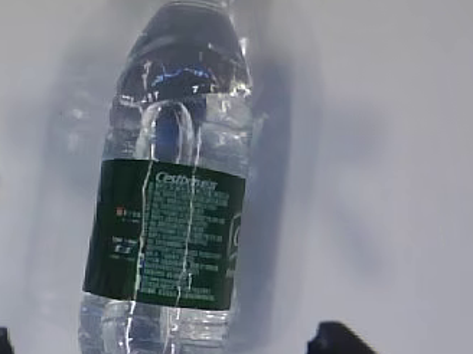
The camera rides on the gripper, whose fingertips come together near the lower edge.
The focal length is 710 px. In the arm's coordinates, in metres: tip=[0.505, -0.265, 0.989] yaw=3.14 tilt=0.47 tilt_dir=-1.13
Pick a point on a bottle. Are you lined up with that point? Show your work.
Bottle: at (162, 264)
Where the gripper would land: (235, 260)
Offset right in the image ≈ -0.025 m
Offset up in the image ≈ 0.000 m
Image right, in the arm's axes = (cos(yaw), sin(yaw)) = (cos(3.14), sin(3.14)) = (-1.000, 0.002)
Image up, in the arm's axes = (-sin(yaw), cos(yaw)) = (-0.002, -1.000)
Move = offset right × image right + offset up × image up = -0.025 × (-1.000, 0.002) + 0.000 × (-0.002, -1.000) = (0.025, 0.000) m
Target = tip + move = (0.505, -0.265) + (0.025, 0.000) = (0.530, -0.265) m
Distance to move = √(0.025² + 0.000²) = 0.025 m
Lined up (within 0.02 m)? 0.025 ≥ 0.02, so no
